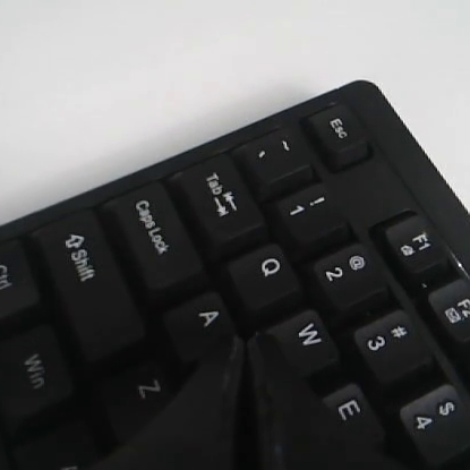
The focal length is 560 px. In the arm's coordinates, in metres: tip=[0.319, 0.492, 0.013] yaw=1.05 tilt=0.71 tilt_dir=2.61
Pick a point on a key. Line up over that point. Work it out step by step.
Key: pixel (93, 295)
Going straight down, the gripper lands at: (243, 407)
Error right in the picture ≈ -0.036 m
Error up in the picture ≈ 0.026 m
Picture right, in the arm's axes = (cos(yaw), sin(yaw)) = (cos(1.05), sin(1.05)) = (0.498, 0.867)
Picture up, in the arm's axes = (-sin(yaw), cos(yaw)) = (-0.867, 0.498)
Move = error right × picture right + error up × picture up = -0.036 × (0.498, 0.867) + 0.026 × (-0.867, 0.498) = (-0.040, -0.018) m
Goal = tip + move = (0.319, 0.492) + (-0.040, -0.018) = (0.279, 0.474) m
Length of the move = √((-0.040)² + (-0.018)²) = 0.044 m
Lined up to begin with (within 0.02 m)? 0.044 ≥ 0.02, so no
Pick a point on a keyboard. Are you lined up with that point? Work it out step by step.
Keyboard: pixel (309, 229)
Going straight down, the gripper lands at: (243, 407)
Error right in the picture ≈ 0.017 m
Error up in the picture ≈ 0.043 m
Picture right, in the arm's axes = (cos(yaw), sin(yaw)) = (cos(1.05), sin(1.05)) = (0.498, 0.867)
Picture up, in the arm's axes = (-sin(yaw), cos(yaw)) = (-0.867, 0.498)
Move = error right × picture right + error up × picture up = 0.017 × (0.498, 0.867) + 0.043 × (-0.867, 0.498) = (-0.029, 0.036) m
Goal = tip + move = (0.319, 0.492) + (-0.029, 0.036) = (0.290, 0.528) m
Length of the move = √((-0.029)² + 0.036²) = 0.046 m
Lined up (within 0.02 m)? 0.046 ≥ 0.02, so no
